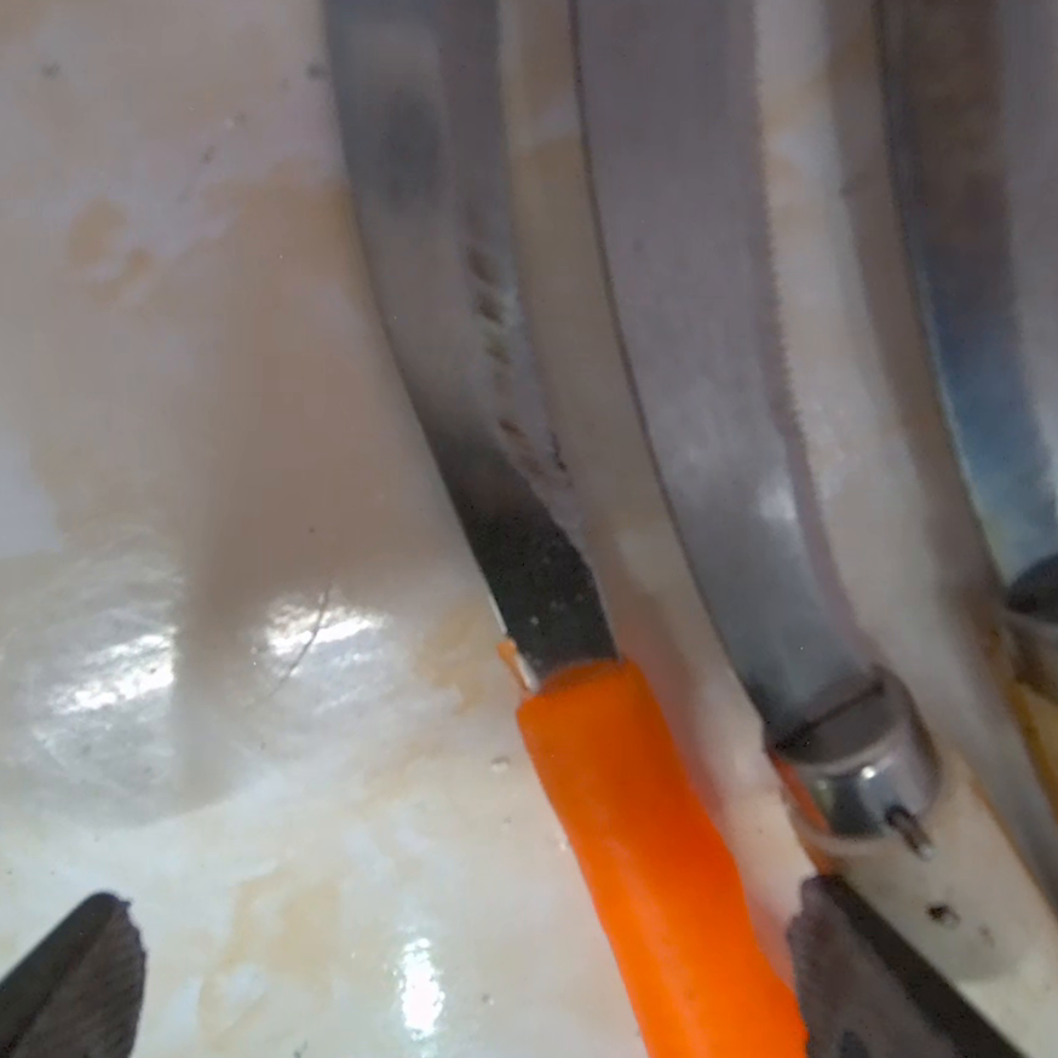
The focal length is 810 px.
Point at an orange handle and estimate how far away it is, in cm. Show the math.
Pixel: (717, 1010)
Opposite edges: (622, 976), (753, 928)
Size in the image = sqrt((753 - 622)^2 + (976 - 928)^2) = 140 px
Real size ≈ 1.8 cm
Depth = focal length * real size / size in the image = 810 * 1.8 / 140 = 10.4 cm
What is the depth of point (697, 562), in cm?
8.8
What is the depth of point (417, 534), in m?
0.10
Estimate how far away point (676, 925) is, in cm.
10.4
